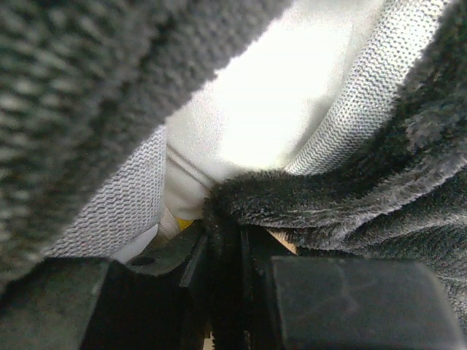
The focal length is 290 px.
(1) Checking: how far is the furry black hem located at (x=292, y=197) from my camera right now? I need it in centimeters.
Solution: 9.5 cm
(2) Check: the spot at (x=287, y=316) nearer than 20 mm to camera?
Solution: No
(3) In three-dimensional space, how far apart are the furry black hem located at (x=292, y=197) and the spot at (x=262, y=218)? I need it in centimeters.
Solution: 1.3 cm
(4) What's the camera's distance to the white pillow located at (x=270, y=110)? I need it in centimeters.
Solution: 8.7 cm
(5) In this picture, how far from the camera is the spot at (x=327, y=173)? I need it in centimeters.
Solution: 9.5 cm
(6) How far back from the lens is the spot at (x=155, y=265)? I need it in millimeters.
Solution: 70 mm
